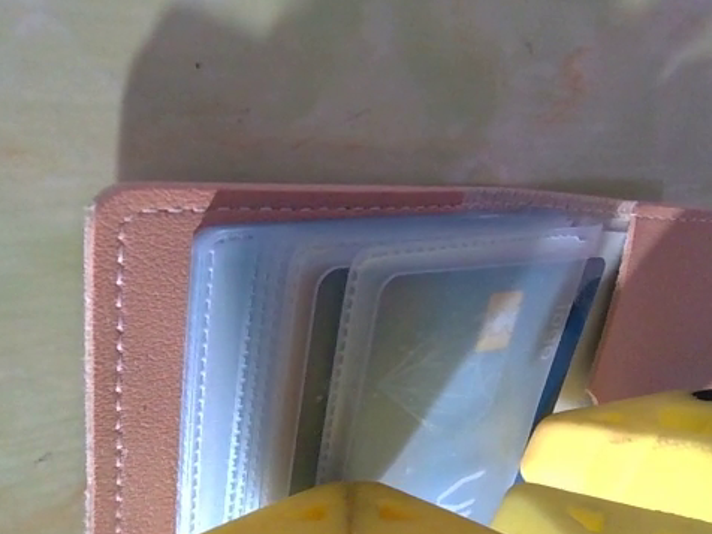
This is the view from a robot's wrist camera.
Input: I'd like the distance from the camera to the card holder at (x=142, y=383). I need it in cm.
Output: approximately 7.8 cm
Input: What's the distance to point (x=697, y=379) from the camera position in cm?
Output: approximately 15.2 cm
Input: Quick one: depth of point (x=32, y=111) in cm?
Output: approximately 6.4 cm
